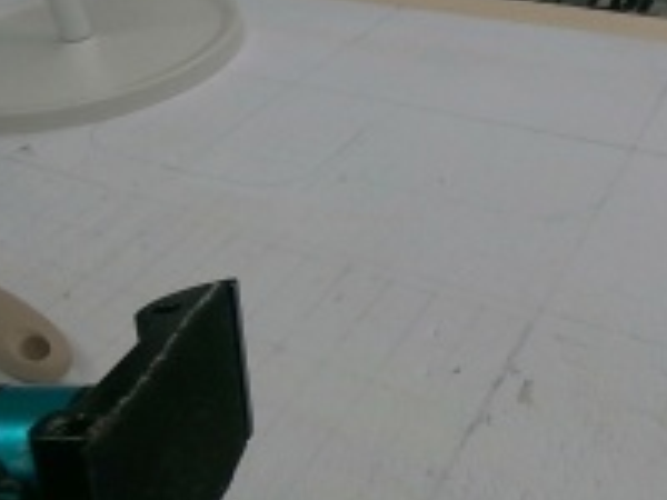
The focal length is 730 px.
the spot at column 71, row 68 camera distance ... 465 millimeters
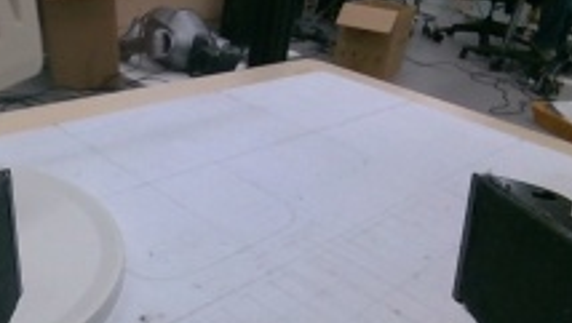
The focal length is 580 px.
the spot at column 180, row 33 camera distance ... 2665 millimeters
